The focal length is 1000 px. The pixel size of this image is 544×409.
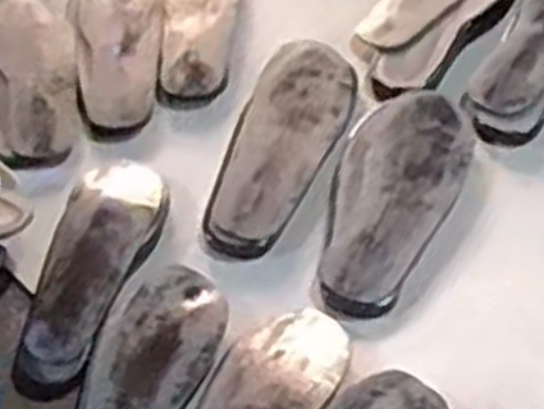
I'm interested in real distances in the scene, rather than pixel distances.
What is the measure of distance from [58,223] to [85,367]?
0.512 feet

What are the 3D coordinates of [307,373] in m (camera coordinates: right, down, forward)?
(0.029, 0.139, 0.819)

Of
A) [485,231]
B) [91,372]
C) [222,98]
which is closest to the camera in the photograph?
[91,372]

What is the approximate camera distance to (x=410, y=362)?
2.724 ft

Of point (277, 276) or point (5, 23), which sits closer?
point (277, 276)

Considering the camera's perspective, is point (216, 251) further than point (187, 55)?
No

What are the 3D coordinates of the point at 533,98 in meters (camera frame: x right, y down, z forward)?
(0.262, -0.106, 1.018)

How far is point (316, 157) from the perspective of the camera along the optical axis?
99.1 cm

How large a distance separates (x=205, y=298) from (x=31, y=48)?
0.39 meters

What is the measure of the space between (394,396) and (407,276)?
0.483 ft

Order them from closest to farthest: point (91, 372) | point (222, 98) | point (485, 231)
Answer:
1. point (91, 372)
2. point (485, 231)
3. point (222, 98)

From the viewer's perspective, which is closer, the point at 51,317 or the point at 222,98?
the point at 51,317

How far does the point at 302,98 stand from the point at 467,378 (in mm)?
352

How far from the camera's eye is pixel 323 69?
105.2cm

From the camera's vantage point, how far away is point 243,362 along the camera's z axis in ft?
2.78

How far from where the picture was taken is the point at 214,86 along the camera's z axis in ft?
3.47

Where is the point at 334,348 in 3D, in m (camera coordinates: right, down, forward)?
(0.053, 0.121, 0.842)

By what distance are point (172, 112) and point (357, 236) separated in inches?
10.03

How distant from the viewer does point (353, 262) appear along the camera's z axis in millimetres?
911

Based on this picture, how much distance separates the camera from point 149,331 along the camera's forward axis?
0.87 meters

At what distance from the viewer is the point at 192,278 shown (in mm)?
895

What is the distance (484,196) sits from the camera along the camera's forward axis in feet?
3.15

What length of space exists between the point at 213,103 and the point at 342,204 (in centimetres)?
19.1
